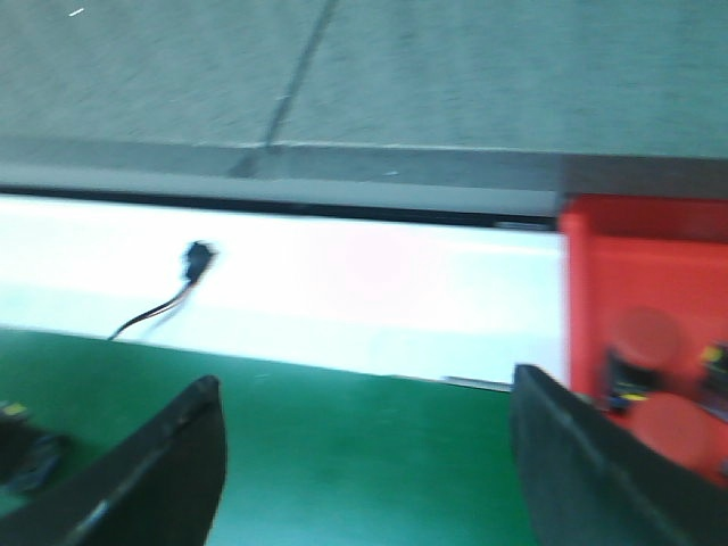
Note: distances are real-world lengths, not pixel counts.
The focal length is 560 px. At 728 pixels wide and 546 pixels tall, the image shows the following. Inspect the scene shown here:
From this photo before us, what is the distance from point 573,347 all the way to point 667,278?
110mm

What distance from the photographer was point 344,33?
0.519 meters

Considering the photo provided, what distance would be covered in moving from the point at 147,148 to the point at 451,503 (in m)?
0.363

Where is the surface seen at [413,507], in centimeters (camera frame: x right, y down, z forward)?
(2.7, 12.5, 28.4)

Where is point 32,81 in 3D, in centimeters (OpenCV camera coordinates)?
(-32.3, -17.6, 55.7)

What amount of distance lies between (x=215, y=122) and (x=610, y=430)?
0.433 metres

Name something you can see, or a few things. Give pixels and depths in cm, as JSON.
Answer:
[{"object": "red tray", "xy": [592, 286], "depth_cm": 41.1}]

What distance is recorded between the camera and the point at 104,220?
1.827ft

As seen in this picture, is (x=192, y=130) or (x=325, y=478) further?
(x=192, y=130)

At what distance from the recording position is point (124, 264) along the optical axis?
1.690 ft

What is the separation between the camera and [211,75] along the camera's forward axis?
0.509m

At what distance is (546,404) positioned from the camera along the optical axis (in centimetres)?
9.4

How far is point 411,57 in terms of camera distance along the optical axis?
478 millimetres

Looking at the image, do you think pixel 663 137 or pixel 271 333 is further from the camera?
pixel 271 333

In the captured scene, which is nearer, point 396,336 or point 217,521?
point 217,521

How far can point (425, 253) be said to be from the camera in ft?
1.533

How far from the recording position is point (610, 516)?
73 millimetres

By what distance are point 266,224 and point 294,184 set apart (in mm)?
51
